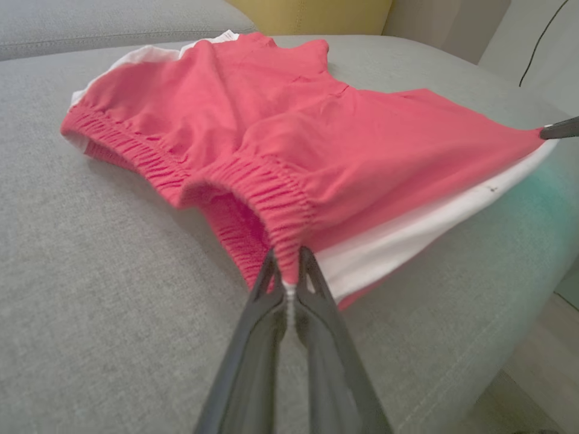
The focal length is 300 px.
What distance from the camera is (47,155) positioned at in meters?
0.183

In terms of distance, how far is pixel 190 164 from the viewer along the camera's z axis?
16.2cm

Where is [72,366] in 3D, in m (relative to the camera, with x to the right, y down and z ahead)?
(-0.090, 0.062, 0.120)

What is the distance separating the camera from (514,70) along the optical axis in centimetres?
73.8

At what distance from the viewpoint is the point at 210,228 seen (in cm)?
17.0

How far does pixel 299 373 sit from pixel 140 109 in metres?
0.190

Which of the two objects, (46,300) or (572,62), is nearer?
(46,300)

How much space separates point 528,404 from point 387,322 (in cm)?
66.9

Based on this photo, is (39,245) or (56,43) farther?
(56,43)

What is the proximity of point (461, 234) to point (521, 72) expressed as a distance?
793 millimetres

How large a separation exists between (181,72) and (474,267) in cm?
27.7

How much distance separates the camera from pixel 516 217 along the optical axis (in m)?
0.252

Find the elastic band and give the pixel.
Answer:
(281, 205)

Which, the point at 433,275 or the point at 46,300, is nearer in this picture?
the point at 46,300

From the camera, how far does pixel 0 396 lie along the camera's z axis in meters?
0.108

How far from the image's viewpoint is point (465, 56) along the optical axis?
0.739 meters

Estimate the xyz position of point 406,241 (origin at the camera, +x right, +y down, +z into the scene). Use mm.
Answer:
(56, 12, 143)

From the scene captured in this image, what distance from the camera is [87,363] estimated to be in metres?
0.122
